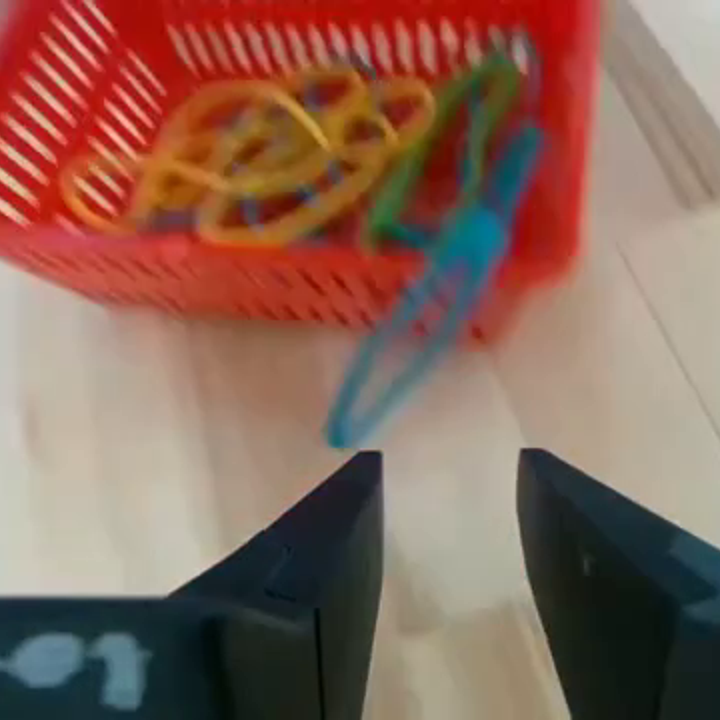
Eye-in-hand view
**Question:** What's the left-right and up-down distance between where the gripper is pointing and the bin near (13, 141), in inches?
**Answer:** 4.5 to the left, then 2.1 up

**Question:** how much further does the gripper need to advance to be level with the bin near (13, 141)
(Unit: inches) Digits only.
**Answer:** 3.4

